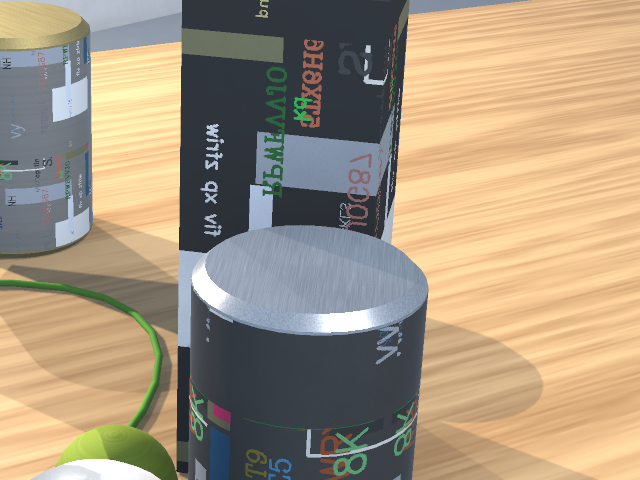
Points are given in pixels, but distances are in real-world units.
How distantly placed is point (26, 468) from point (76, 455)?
68 mm

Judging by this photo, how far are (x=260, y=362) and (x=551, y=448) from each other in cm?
18.6

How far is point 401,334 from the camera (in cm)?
44.5

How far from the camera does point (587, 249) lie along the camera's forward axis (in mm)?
764

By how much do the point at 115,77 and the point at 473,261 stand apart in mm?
348

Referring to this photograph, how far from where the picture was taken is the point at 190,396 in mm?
473

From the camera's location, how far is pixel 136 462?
1.596ft

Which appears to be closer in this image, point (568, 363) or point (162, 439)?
point (162, 439)

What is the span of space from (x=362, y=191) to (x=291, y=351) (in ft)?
0.272

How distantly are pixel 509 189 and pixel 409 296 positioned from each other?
398mm

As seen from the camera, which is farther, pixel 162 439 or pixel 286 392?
pixel 162 439

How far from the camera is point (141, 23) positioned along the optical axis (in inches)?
164.57

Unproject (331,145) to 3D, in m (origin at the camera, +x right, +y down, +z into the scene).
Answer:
(0.004, -0.031, 0.491)

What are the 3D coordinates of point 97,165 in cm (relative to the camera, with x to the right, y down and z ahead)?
(-12.6, -4.2, 83.9)

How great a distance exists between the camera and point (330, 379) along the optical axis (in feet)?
1.434

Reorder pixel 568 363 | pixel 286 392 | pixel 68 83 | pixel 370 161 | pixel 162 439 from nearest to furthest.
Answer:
pixel 286 392 < pixel 370 161 < pixel 162 439 < pixel 568 363 < pixel 68 83

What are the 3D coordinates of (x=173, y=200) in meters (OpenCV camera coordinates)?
(-0.079, -0.021, 0.797)

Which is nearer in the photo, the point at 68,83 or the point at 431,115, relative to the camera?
the point at 68,83

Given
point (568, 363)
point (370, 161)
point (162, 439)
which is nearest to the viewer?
point (370, 161)

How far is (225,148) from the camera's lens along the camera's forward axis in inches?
19.60

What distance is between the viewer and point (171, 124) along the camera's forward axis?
35.79 inches

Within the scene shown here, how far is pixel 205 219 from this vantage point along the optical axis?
50.9 centimetres

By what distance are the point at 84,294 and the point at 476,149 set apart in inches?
11.98
